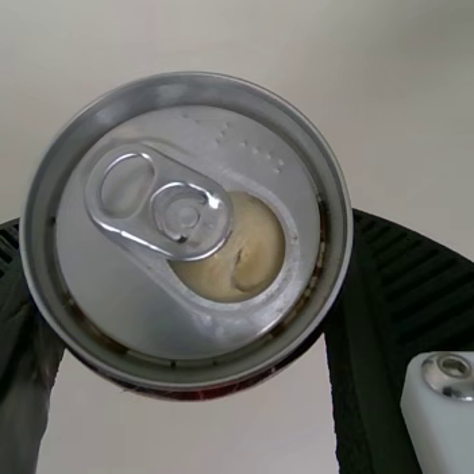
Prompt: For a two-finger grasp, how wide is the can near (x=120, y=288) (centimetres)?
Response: Roughly 6.2 cm.

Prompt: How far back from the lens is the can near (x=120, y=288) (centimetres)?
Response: 9.9 cm from the camera.

